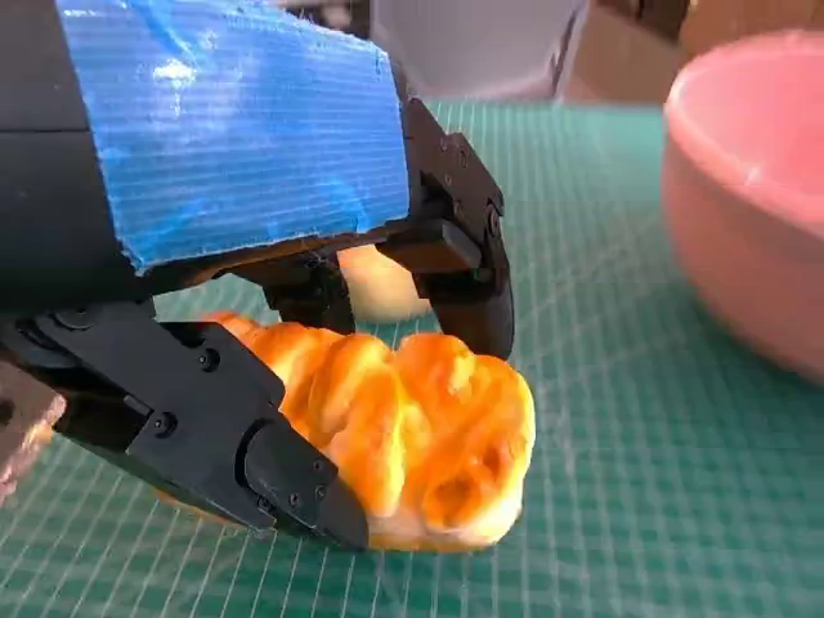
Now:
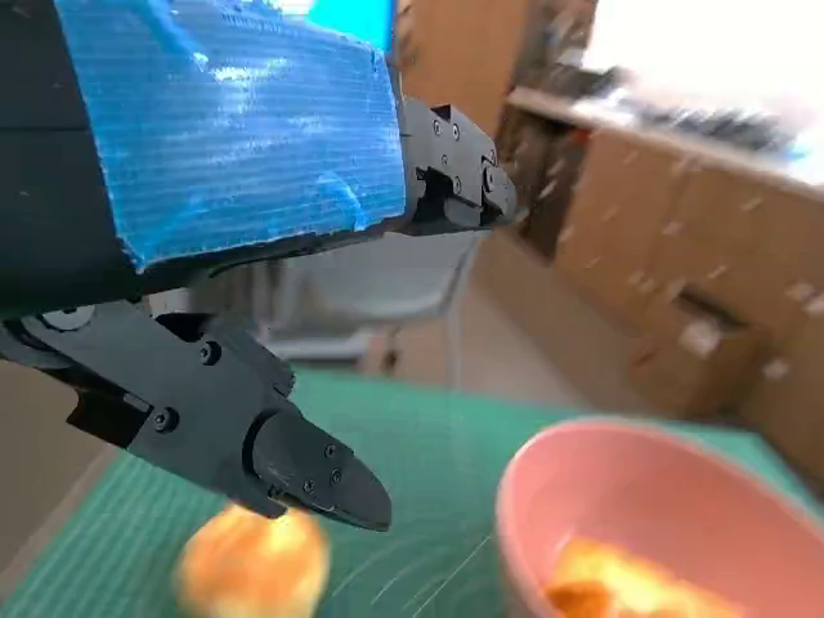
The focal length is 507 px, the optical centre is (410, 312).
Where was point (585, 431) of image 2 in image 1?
[793, 52]
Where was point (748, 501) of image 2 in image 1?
out of view
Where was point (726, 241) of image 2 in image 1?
out of view
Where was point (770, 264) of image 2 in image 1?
out of view
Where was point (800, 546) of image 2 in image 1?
out of view
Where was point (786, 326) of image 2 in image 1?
out of view
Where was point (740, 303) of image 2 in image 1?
out of view
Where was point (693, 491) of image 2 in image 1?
out of view
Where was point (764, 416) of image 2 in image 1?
out of view
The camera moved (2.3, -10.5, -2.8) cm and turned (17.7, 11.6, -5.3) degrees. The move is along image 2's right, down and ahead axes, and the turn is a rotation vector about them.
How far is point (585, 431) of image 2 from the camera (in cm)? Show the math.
In image 1: (793, 52)
Lens distortion: small
With the camera's turn undone = (793, 52) rotated by (-17.7, -11.6, 5.3) degrees = (639, 270)
Shift in y = 270 - 431 = -161 px
Pixels from centre = 270 - 312 = -42 px
Depth = (focal length * move down - pixels from centre * move ahead) / shift = (507 * (-10.5) - (-42) * (-2.8)) / (-161) = (-5323.5 - 117.6) / (-161) = -5441.1 / (-161) = 33.8 cm
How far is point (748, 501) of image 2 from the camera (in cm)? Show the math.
In image 1: out of view, so can't triangulate
Depth: about 31.1 cm
